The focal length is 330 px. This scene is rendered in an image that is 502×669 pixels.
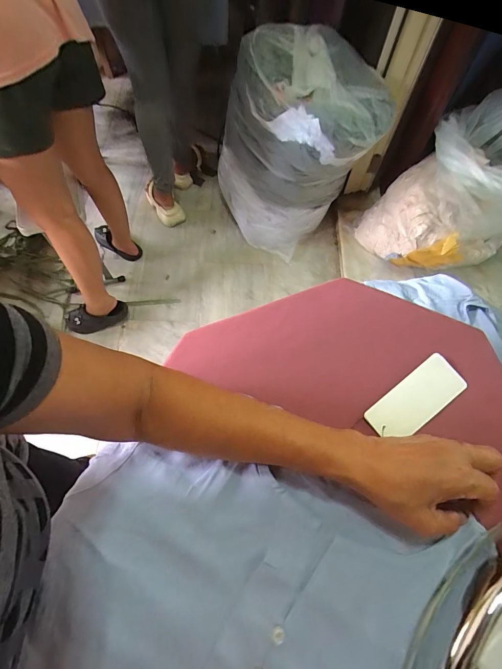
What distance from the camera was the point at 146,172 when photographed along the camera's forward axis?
159.7 centimetres

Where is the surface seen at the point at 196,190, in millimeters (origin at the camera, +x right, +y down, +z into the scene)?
(-270, -715, 1644)

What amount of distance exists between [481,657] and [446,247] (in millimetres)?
1210

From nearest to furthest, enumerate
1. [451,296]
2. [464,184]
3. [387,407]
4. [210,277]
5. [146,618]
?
[146,618]
[387,407]
[451,296]
[464,184]
[210,277]

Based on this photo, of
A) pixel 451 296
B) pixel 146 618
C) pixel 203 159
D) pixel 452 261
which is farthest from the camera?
pixel 203 159

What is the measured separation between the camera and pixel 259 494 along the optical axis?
1.060ft

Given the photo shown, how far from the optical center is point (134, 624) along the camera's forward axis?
0.920ft

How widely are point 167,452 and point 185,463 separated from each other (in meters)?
0.022

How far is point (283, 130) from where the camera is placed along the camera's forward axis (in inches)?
42.56

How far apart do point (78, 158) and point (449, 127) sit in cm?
134.4

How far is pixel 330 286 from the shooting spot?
1.409 ft

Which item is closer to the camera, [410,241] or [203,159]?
[410,241]

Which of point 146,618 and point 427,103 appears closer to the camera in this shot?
point 146,618

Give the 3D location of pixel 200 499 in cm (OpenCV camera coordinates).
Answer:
(-4.9, 16.1, 32.4)

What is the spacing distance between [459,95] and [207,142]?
3.400 ft

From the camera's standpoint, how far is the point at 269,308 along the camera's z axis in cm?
42.1

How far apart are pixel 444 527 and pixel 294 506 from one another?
0.128 metres

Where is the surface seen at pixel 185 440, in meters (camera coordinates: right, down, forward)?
(-0.061, 0.099, 0.310)

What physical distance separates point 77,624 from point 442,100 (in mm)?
1673

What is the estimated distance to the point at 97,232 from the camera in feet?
4.678

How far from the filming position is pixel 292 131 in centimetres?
108.0

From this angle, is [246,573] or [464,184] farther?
[464,184]

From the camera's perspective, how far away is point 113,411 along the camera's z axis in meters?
0.275
